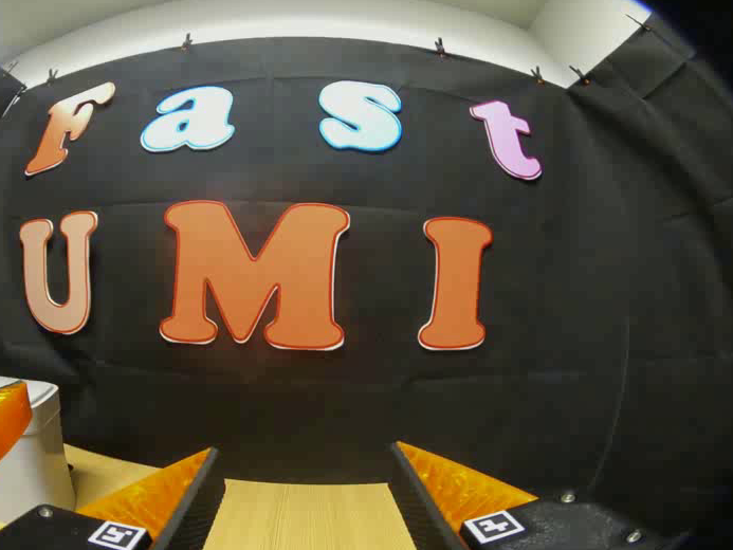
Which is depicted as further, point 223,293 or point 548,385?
point 548,385

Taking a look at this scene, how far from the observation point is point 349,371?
2.061 feet

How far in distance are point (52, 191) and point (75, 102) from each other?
0.348 m

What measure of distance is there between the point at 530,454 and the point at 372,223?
757 millimetres

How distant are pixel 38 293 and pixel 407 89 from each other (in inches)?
41.50

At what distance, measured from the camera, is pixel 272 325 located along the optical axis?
1.966 feet

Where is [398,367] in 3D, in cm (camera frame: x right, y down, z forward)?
(6.8, 20.4, 64.5)

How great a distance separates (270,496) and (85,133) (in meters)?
1.104

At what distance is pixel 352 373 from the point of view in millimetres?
629

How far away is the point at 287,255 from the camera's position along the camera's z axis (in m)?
0.610

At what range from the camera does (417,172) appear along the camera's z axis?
0.690 metres

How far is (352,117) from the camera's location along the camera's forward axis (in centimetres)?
68.8

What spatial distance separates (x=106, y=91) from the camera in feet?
1.952

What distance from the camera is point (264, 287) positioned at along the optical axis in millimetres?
599

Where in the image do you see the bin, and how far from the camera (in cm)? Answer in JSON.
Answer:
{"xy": [37, 450], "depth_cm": 23.7}

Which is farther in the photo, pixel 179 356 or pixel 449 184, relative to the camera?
pixel 449 184

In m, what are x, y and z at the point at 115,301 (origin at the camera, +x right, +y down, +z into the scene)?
(-0.506, 0.055, 0.550)
